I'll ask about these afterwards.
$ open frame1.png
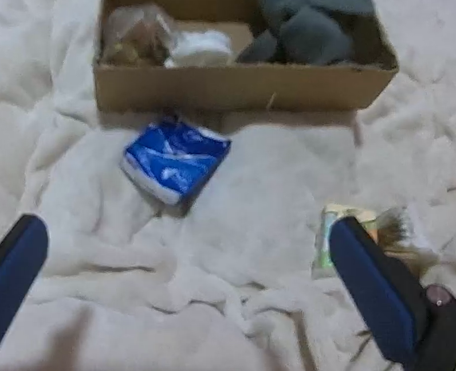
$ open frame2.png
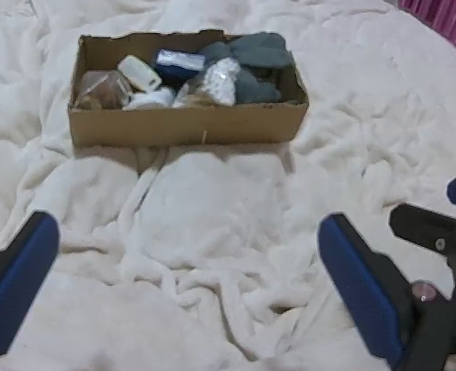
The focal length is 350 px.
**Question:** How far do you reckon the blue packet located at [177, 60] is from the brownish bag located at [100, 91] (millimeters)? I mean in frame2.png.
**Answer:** Approx. 92 millimeters.

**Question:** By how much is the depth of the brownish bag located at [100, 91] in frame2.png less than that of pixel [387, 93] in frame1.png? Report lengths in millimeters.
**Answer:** 65 millimeters.

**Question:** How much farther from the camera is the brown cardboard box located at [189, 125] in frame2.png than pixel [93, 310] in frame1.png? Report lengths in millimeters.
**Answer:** 175 millimeters.

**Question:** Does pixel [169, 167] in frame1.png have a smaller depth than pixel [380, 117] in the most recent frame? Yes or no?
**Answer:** Yes.

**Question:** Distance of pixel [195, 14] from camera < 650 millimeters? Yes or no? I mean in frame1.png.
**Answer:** Yes.

